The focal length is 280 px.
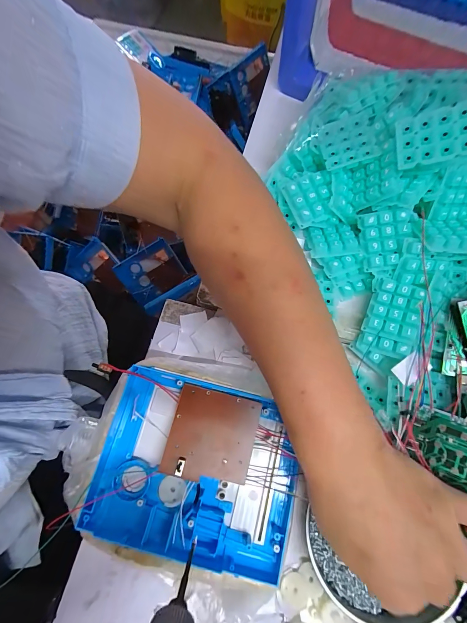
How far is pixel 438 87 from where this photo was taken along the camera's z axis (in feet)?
0.935

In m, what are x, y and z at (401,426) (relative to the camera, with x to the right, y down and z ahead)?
(0.145, 0.099, 0.230)

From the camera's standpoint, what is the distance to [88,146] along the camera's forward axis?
0.152m

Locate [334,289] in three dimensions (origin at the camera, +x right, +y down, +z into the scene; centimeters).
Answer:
(10.8, -2.3, 29.3)

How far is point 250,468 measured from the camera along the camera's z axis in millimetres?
233

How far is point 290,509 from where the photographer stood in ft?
0.731

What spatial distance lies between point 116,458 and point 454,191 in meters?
0.395

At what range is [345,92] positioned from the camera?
12.11 inches

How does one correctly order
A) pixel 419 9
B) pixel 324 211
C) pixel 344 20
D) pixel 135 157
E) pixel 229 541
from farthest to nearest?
pixel 419 9
pixel 344 20
pixel 324 211
pixel 229 541
pixel 135 157

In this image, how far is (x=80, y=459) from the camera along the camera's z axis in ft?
0.795

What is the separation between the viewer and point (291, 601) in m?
0.224

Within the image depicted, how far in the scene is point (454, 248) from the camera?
0.246 meters

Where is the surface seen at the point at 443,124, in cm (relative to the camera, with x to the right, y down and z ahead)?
(18.4, -16.3, 24.3)

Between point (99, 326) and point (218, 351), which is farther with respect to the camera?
point (99, 326)

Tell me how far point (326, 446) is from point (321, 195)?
24.1 cm

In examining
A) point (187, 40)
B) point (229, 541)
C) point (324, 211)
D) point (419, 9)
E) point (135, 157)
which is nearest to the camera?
point (135, 157)

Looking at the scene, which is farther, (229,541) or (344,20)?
(344,20)

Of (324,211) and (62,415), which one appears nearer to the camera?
(62,415)

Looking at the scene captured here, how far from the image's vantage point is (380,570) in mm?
148

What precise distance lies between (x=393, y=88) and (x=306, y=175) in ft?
0.414

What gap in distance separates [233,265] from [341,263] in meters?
0.152

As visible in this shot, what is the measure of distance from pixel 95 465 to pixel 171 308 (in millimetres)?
163

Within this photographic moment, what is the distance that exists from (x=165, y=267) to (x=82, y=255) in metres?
0.203
